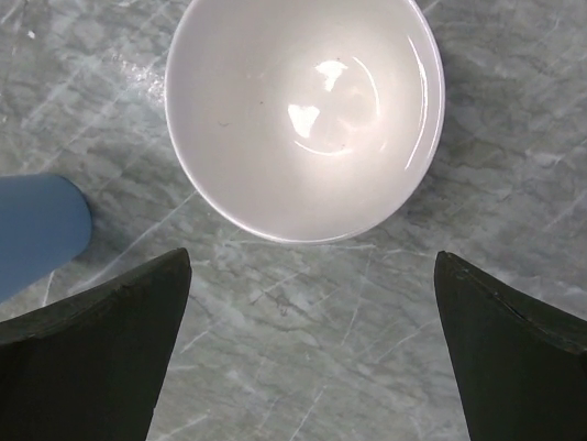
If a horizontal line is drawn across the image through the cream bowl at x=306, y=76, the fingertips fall below it.
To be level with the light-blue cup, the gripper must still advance 64 millimetres.
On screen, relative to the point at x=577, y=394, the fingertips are higher.
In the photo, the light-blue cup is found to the left of the gripper.
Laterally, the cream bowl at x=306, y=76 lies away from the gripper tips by 5 millimetres left.
